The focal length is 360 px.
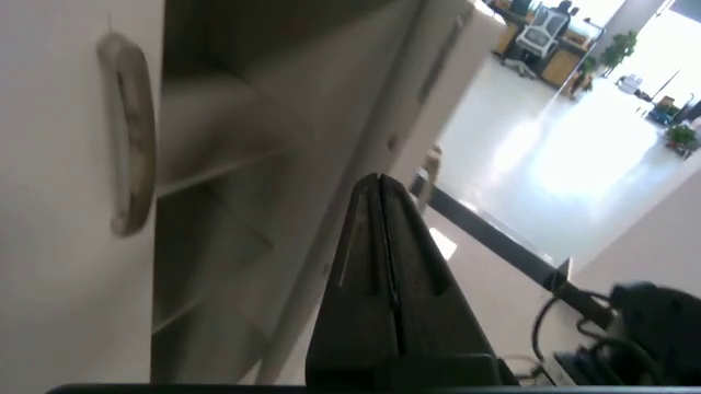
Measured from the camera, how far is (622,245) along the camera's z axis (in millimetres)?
1322

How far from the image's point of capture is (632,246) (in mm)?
1302

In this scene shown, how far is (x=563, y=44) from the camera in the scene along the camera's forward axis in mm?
4193

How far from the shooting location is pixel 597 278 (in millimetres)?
1389

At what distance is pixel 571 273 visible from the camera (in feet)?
4.914

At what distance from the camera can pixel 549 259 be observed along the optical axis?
1756 millimetres

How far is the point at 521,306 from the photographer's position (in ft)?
4.598

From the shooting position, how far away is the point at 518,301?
1.431m
